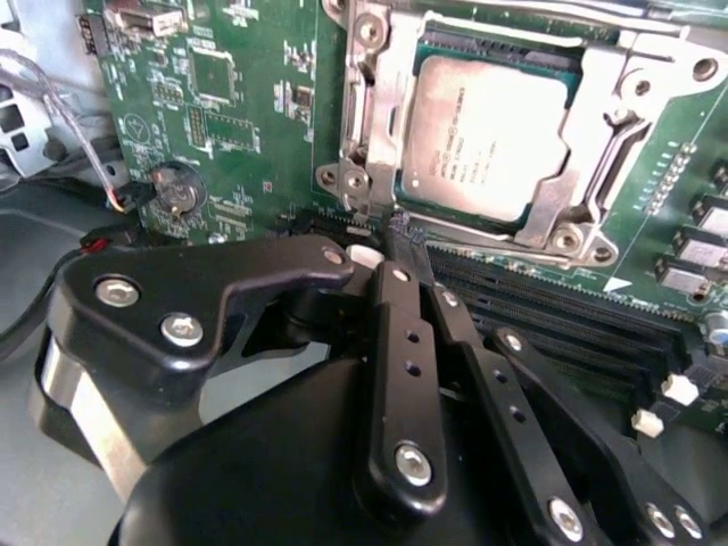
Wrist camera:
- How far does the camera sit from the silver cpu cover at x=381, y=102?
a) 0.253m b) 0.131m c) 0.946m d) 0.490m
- b
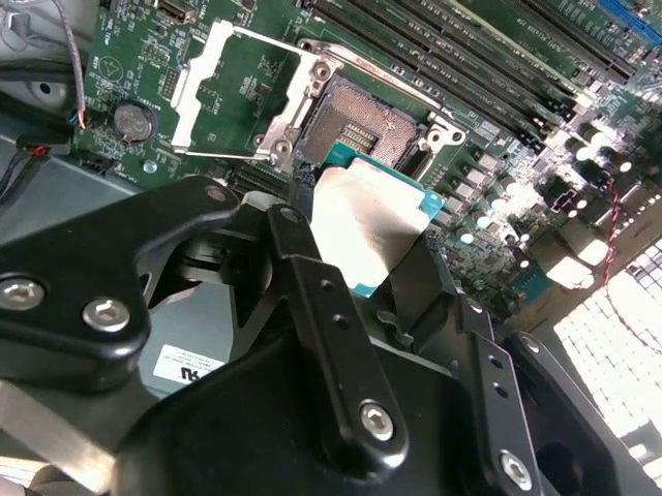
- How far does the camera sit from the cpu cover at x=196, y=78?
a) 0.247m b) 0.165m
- b
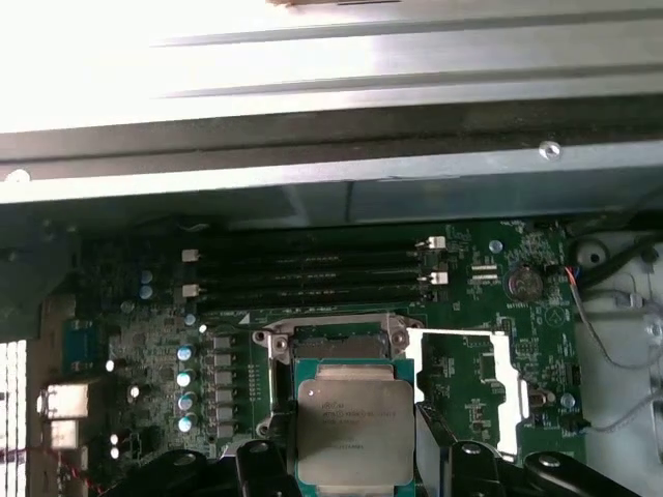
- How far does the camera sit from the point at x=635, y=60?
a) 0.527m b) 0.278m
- b
